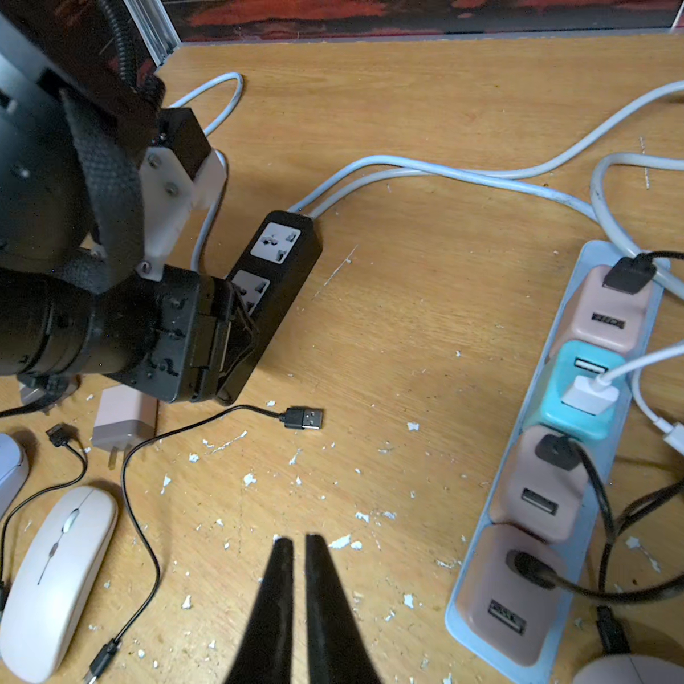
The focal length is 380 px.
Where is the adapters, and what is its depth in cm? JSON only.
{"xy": [532, 491], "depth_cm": 15.5}
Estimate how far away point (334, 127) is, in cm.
40.7
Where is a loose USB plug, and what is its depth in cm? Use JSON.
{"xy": [303, 416], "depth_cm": 27.1}
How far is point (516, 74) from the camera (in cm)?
36.0
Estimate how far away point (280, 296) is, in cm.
30.3
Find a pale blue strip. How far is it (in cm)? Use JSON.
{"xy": [588, 254], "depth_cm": 23.7}
